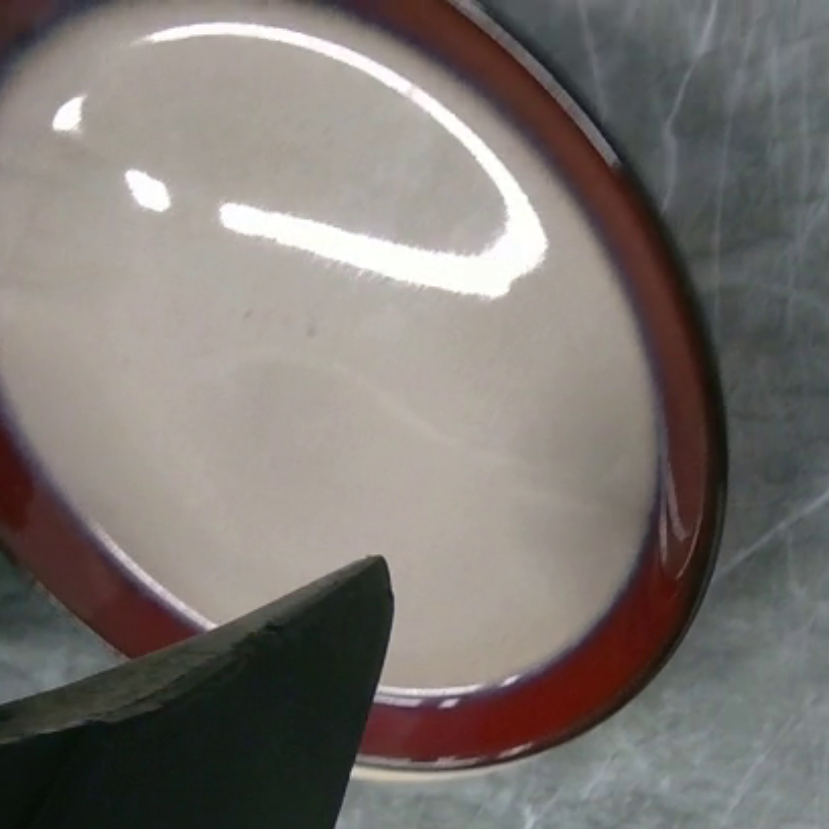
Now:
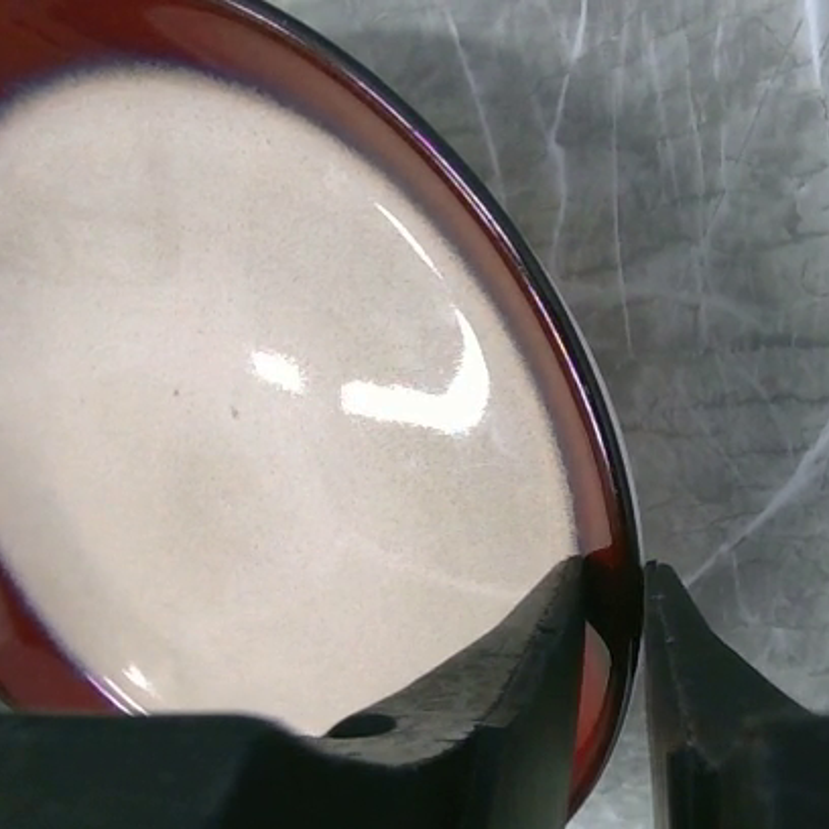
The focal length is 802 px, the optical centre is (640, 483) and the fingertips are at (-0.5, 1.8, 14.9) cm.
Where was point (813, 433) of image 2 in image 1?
out of view
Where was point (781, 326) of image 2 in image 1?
out of view
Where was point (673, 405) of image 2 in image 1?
[751, 389]
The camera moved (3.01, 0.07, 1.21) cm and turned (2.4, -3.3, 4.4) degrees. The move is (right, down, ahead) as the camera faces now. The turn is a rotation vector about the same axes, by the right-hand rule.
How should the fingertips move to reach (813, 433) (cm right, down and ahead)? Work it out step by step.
In image 1: out of view, so can't triangulate
Depth ≈ 18.3 cm
Right of the camera = (x - centre x) × depth / focal length = (813 - 640) × 18.3 / 802 = 3.9 cm
Down from the camera = (y - centre y) × depth / focal length = (433 - 483) × 18.3 / 802 = -1.1 cm
From the fingertips = (right, down, depth) - fingertips = (3.9, -1.1, 18.3) - (-0.5, 1.8, 14.9) = (4.4, -2.9, 3.4) cm
Between the fingers? no
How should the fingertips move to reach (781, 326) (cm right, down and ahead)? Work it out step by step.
In image 1: out of view, so can't triangulate
Depth ≈ 17.7 cm
Right of the camera = (x - centre x) × depth / focal length = (781 - 640) × 17.7 / 802 = 3.1 cm
Down from the camera = (y - centre y) × depth / focal length = (326 - 483) × 17.7 / 802 = -3.5 cm
From the fingertips = (right, down, depth) - fingertips = (3.1, -3.5, 17.7) - (-0.5, 1.8, 14.9) = (3.6, -5.3, 2.8) cm
Between the fingers? no
